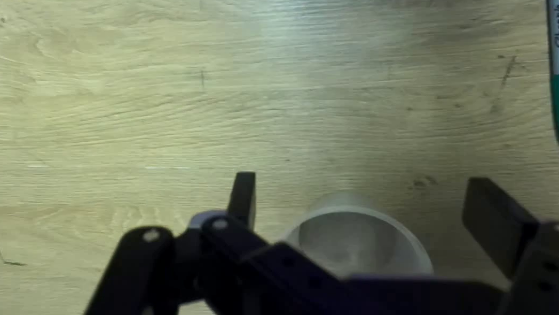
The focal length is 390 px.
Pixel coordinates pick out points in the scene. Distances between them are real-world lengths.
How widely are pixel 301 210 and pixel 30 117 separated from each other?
10.32 inches

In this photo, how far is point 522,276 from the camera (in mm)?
89

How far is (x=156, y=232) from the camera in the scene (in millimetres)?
108

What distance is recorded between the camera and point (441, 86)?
29.6 cm

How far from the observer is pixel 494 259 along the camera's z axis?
0.139m

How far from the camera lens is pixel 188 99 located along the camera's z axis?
330mm

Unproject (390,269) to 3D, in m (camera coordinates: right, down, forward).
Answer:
(0.094, 0.095, 0.334)

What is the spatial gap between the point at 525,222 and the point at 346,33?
0.686 ft

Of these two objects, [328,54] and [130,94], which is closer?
[328,54]

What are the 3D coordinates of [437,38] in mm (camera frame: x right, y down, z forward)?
(116, -87, 288)

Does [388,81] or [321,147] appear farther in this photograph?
[321,147]

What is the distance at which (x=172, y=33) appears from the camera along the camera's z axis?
1.046 feet

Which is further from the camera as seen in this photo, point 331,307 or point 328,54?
point 328,54

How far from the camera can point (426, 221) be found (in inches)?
12.72

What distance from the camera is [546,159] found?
0.971ft

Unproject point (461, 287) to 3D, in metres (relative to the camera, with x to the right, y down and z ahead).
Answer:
(0.044, 0.031, 0.095)

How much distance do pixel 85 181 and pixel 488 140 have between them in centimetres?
35.1

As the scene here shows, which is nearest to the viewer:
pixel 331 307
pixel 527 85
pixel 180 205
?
pixel 331 307

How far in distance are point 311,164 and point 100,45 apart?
205mm

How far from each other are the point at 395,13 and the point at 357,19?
28 millimetres

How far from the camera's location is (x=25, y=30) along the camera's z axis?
341 mm

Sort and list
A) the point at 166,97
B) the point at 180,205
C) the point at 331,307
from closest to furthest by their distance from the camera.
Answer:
the point at 331,307 < the point at 166,97 < the point at 180,205

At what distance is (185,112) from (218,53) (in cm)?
5.7
